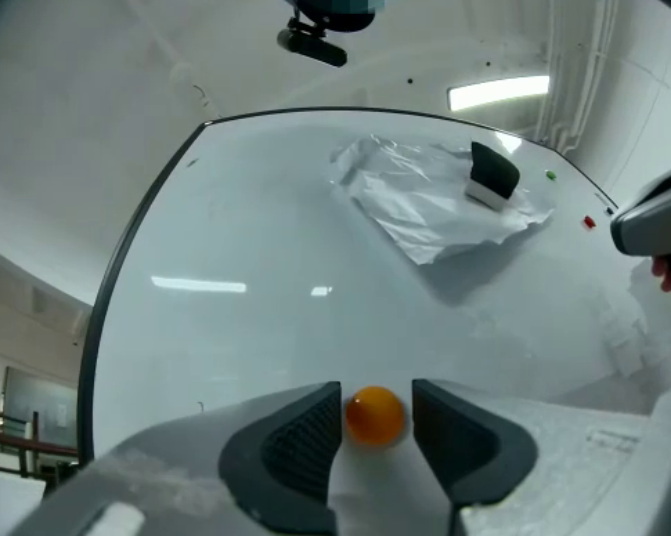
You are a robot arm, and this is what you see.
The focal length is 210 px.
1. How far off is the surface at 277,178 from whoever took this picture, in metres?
0.227m
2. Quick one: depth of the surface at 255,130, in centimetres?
33.2cm
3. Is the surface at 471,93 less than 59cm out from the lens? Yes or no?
no
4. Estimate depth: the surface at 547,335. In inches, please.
4.4in
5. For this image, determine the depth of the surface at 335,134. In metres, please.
0.311m
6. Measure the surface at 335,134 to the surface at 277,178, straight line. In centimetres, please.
15.7cm
